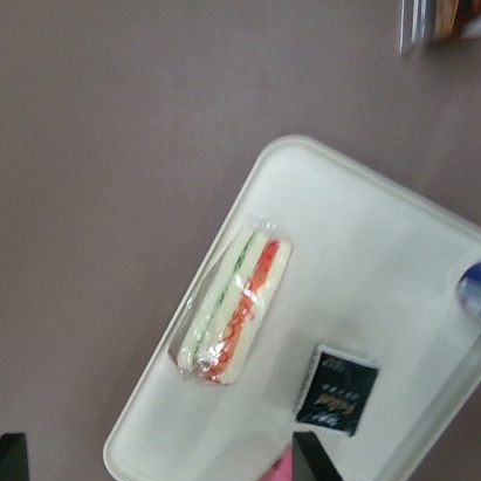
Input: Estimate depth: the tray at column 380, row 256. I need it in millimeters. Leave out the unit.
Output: 393
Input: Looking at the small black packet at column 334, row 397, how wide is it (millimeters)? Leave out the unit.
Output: 55
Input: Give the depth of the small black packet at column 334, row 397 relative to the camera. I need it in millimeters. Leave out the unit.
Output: 393
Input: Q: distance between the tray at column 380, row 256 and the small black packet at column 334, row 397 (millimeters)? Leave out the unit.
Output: 129
